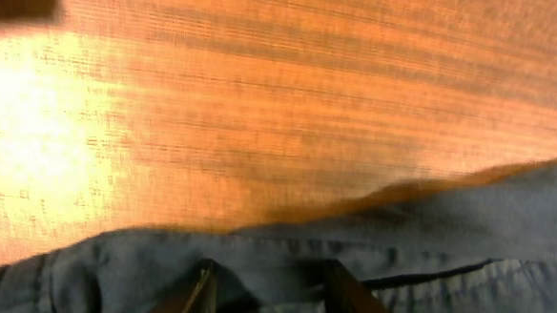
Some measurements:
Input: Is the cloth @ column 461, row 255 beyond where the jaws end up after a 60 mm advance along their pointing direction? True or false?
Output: false
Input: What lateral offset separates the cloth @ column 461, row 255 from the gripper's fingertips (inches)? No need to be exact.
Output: 3 in right.
